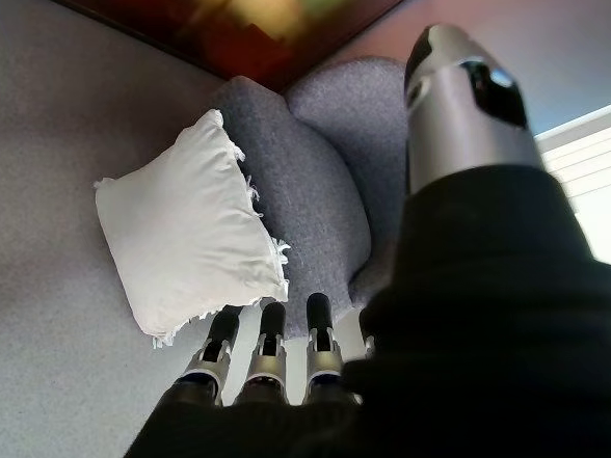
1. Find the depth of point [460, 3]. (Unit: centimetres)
119cm
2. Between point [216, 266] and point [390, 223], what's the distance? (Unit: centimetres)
64cm
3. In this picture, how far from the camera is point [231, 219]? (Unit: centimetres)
59cm
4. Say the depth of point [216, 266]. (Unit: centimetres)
60cm
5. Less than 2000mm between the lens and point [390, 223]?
Yep
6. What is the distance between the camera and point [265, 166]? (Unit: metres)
0.68m
